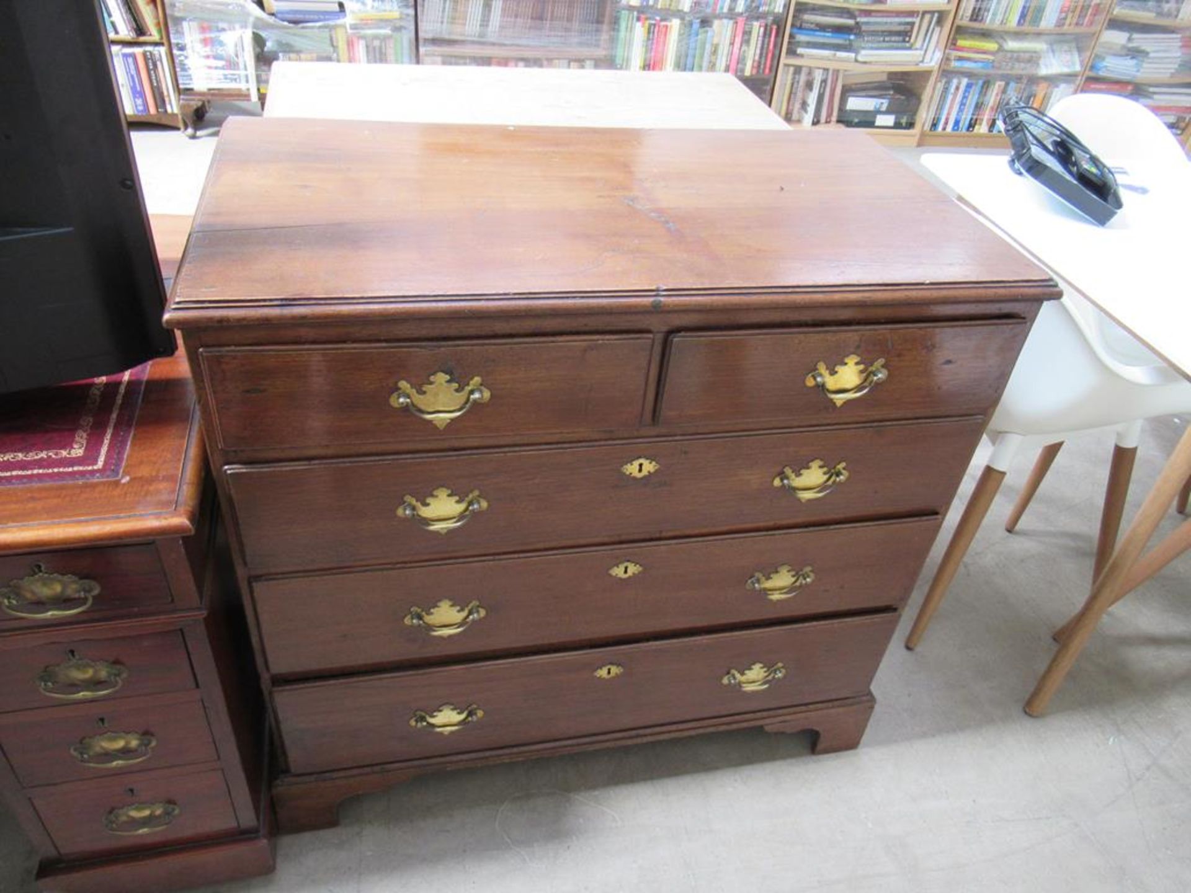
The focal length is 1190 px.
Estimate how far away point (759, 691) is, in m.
1.749
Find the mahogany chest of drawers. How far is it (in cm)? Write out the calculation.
Location: (578, 429)
Edge pixels: (221, 476), (1007, 369)
Span in pixels = √((1007 − 221)² + (476 − 369)²) = 793 px
True span ≈ 93.6 cm
Depth = focal length × true span / span in pixels = 1190 × 93.6 / 793 = 140.5 cm
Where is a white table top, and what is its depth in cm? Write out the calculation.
Location: (515, 98)
Edge pixels: (272, 87), (783, 123)
Span in pixels = √((783 − 272)² + (123 − 87)²) = 512 px
True span ≈ 81.9 cm
Depth = focal length × true span / span in pixels = 1190 × 81.9 / 512 = 190.4 cm
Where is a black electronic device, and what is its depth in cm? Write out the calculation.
Location: (1060, 162)
Edge pixels: (1000, 108), (1115, 212)
Span in pixels = √((1115 − 1000)² + (212 − 108)²) = 155 px
True span ≈ 24.6 cm
Depth = focal length × true span / span in pixels = 1190 × 24.6 / 155 = 188.9 cm
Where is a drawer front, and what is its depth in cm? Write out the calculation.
Location: (585, 492)
Edge pixels: (239, 521), (966, 462)
Span in pixels = √((966 − 239)² + (521 − 462)²) = 729 px
True span ≈ 86.4 cm
Depth = focal length × true span / span in pixels = 1190 × 86.4 / 729 = 141.0 cm
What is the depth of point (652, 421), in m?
1.358
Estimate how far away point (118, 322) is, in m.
1.305
